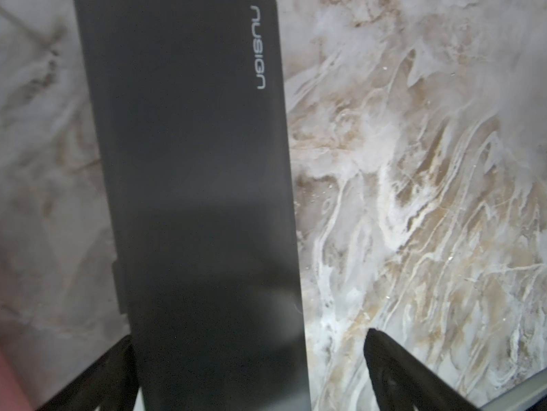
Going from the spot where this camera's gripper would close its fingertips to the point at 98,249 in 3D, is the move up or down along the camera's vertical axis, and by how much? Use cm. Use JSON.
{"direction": "up", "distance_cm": 3.6}

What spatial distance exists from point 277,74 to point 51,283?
12.0 centimetres

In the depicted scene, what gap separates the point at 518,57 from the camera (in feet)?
0.64

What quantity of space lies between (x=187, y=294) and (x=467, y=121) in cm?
21.1

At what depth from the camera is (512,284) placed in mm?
212

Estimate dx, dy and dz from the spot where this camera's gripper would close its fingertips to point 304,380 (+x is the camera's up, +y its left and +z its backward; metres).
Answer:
(-0.019, -0.021, -0.008)

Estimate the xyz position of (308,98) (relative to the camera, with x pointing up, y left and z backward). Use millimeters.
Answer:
(53, -18, -126)

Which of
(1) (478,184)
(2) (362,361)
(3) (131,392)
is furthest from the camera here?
(1) (478,184)

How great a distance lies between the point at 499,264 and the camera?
203 millimetres

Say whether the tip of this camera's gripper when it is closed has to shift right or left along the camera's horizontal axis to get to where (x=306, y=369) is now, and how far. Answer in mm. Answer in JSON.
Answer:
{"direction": "right", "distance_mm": 23}

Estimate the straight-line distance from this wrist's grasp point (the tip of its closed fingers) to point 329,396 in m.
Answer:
0.09

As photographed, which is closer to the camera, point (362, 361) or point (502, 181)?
point (362, 361)

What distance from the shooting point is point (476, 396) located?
203mm

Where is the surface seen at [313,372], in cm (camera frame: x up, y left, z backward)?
(-9.2, -2.3, -13.5)

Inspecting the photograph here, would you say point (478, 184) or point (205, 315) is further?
point (478, 184)

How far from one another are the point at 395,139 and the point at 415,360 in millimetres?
117

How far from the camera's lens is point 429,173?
6.50 inches

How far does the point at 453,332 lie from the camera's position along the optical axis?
185mm

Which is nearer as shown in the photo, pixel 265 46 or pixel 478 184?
pixel 265 46

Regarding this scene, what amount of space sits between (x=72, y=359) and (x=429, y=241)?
0.693 feet

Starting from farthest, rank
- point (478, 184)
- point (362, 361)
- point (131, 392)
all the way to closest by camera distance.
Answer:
point (478, 184) > point (362, 361) > point (131, 392)

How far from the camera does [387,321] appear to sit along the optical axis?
0.16 metres

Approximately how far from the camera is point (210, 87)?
0.08 m

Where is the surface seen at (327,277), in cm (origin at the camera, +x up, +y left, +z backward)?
(-3.9, -3.1, -13.6)

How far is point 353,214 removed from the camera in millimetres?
142

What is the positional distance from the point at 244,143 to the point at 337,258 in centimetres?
8.6

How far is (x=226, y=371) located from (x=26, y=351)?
80mm
